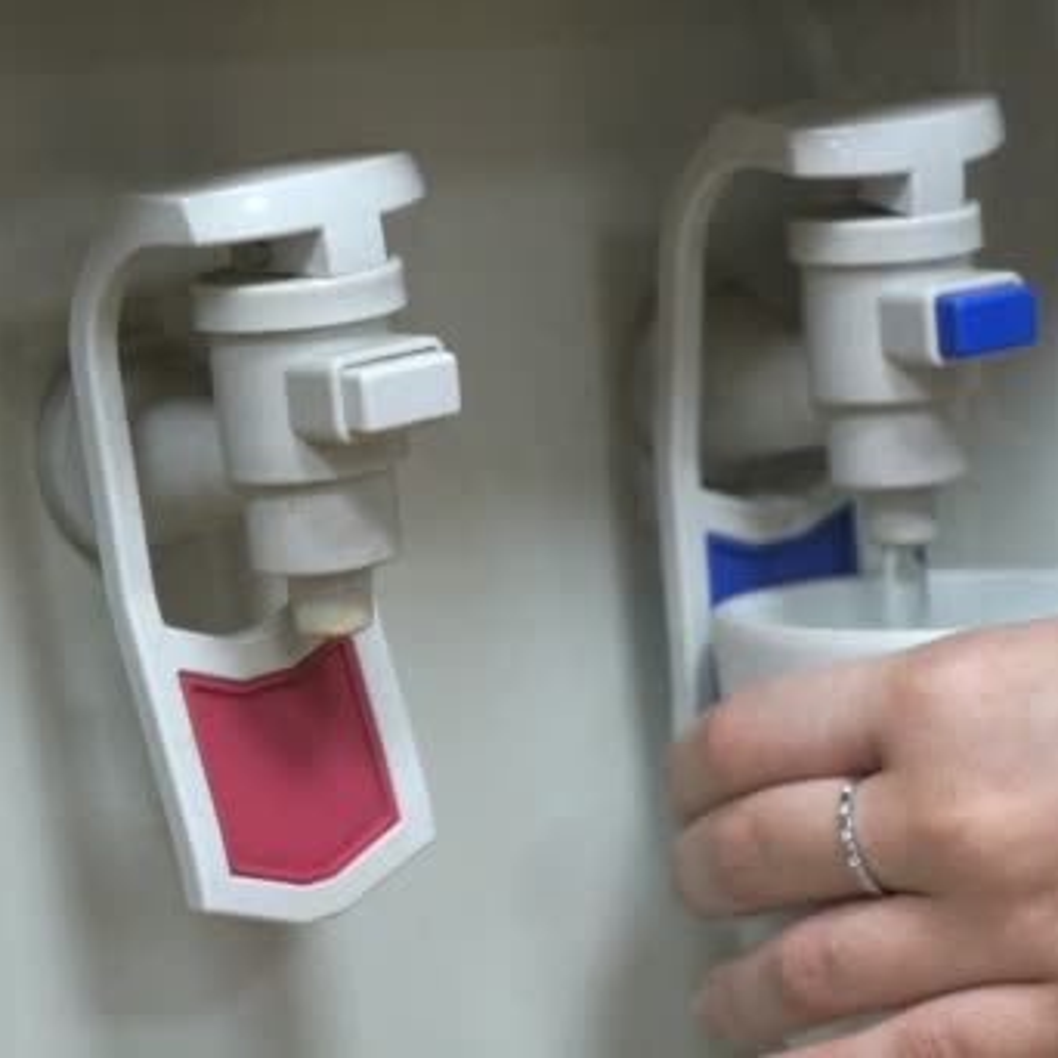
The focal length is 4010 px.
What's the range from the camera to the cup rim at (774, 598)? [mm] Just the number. 698
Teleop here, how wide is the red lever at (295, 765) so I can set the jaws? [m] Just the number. 0.033
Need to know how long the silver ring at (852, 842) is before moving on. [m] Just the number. 0.018
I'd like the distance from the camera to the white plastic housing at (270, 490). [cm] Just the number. 59.2
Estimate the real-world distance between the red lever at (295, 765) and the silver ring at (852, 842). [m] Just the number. 0.088
